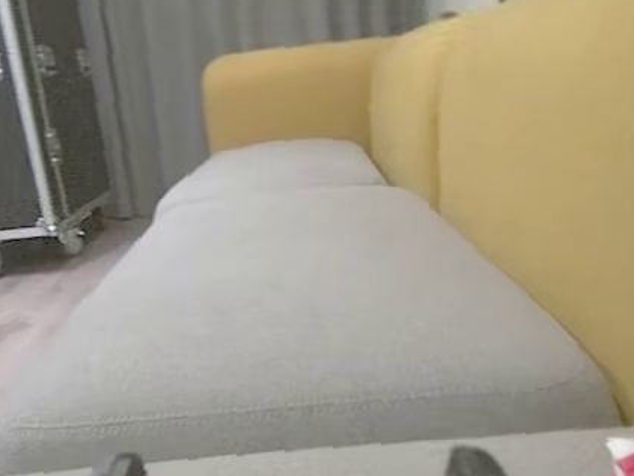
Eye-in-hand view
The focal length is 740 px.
nearer of the point at [538, 419] and the point at [38, 181] = the point at [538, 419]
direct distance the point at [538, 419]–the point at [216, 134] = 2.40 m
the point at [576, 421]/the point at [232, 302] farther from lens = the point at [232, 302]
sensor-to-point at [115, 145] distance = 3.60 m
the point at [216, 134]-the point at [441, 149] closer to camera = the point at [441, 149]
d(the point at [576, 421], the point at [232, 302]) = 0.35 m
